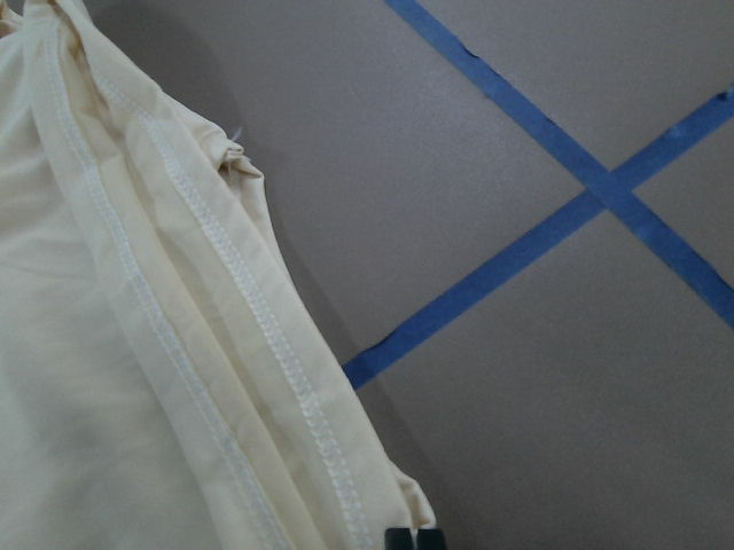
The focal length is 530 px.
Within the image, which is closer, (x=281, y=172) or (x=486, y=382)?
(x=486, y=382)

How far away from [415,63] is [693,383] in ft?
0.521

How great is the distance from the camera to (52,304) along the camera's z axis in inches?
9.07

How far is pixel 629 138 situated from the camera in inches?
7.42

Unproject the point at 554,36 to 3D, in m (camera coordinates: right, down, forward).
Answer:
(0.074, -0.095, 0.211)

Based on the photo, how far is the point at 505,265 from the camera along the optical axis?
0.185 metres

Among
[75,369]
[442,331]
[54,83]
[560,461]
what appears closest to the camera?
[560,461]

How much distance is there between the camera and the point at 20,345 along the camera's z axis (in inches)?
8.90

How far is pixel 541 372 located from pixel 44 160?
241 millimetres

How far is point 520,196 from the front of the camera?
0.630 feet

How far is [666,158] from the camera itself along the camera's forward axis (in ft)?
0.599

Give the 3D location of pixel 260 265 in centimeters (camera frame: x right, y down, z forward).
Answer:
(-4.2, -0.3, 20.7)

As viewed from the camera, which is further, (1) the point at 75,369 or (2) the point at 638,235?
(1) the point at 75,369

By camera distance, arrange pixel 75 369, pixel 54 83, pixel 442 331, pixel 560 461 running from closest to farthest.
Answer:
1. pixel 560 461
2. pixel 442 331
3. pixel 75 369
4. pixel 54 83

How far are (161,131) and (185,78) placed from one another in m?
0.038

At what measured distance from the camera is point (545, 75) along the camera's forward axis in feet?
0.676

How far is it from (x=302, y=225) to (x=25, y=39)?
0.187 meters

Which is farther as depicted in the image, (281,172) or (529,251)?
(281,172)

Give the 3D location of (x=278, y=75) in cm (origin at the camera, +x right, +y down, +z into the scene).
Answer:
(-4.1, -9.1, 24.3)

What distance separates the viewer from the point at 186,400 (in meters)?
0.196

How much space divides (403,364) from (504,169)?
82 millimetres

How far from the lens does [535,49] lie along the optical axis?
21.1 cm

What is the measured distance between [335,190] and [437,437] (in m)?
0.103
